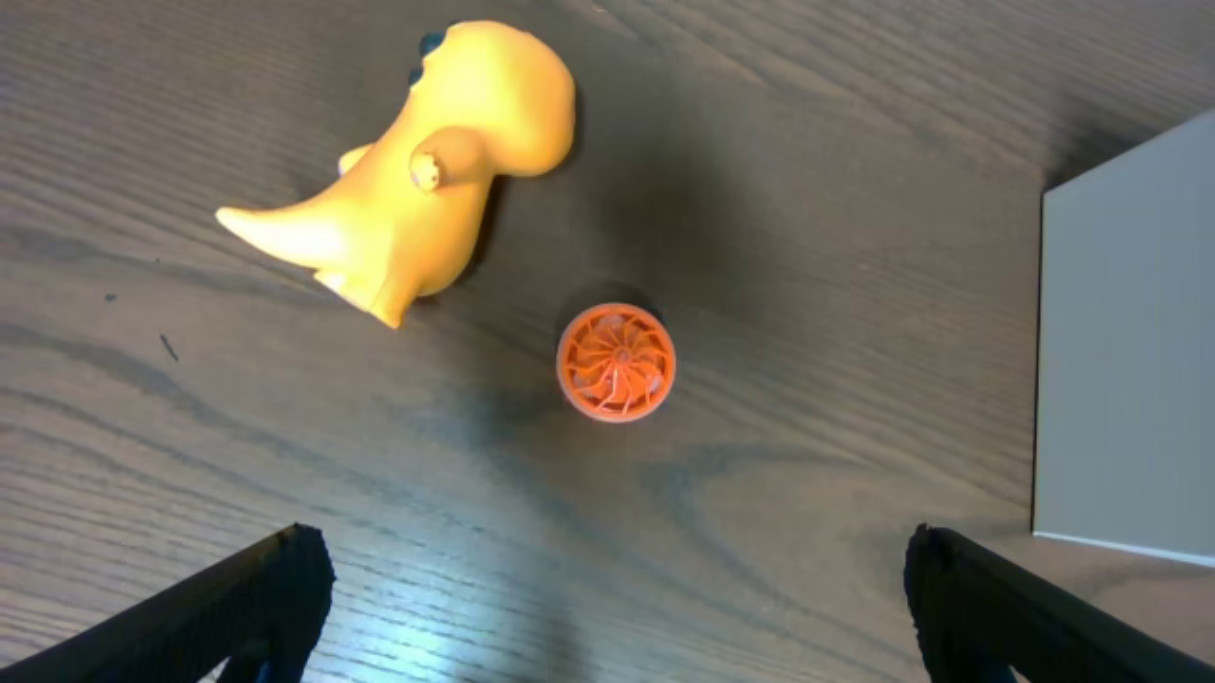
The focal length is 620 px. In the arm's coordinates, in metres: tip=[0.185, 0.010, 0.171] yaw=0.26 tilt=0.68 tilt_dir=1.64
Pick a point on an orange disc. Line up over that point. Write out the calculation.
Orange disc: at (617, 350)
Going straight down, the gripper lands at: (546, 500)
Gap right in the picture ≈ 0.026 m
Gap up in the picture ≈ 0.063 m
Picture right, in the arm's axes = (cos(yaw), sin(yaw)) = (cos(0.26), sin(0.26)) = (0.966, 0.257)
Picture up, in the arm's axes = (-sin(yaw), cos(yaw)) = (-0.257, 0.966)
Move = gap right × picture right + gap up × picture up = 0.026 × (0.966, 0.257) + 0.063 × (-0.257, 0.966) = (0.009, 0.068) m
Goal = tip + move = (0.185, 0.010) + (0.009, 0.068) = (0.194, 0.078) m
Distance to move = √(0.009² + 0.068²) = 0.069 m
Lined up before the move (within 0.02 m)? 0.069 ≥ 0.02, so no
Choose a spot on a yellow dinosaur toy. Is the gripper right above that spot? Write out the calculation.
Yellow dinosaur toy: at (382, 230)
Going straight down, the gripper lands at: (546, 500)
Gap right in the picture ≈ -0.066 m
Gap up in the picture ≈ 0.098 m
Picture right, in the arm's axes = (cos(yaw), sin(yaw)) = (cos(0.26), sin(0.26)) = (0.966, 0.257)
Picture up, in the arm's axes = (-sin(yaw), cos(yaw)) = (-0.257, 0.966)
Move = gap right × picture right + gap up × picture up = -0.066 × (0.966, 0.257) + 0.098 × (-0.257, 0.966) = (-0.089, 0.078) m
Goal = tip + move = (0.185, 0.010) + (-0.089, 0.078) = (0.096, 0.088) m
Distance to move = √((-0.089)² + 0.078²) = 0.118 m
Lined up (within 0.02 m)? 0.118 ≥ 0.02, so no
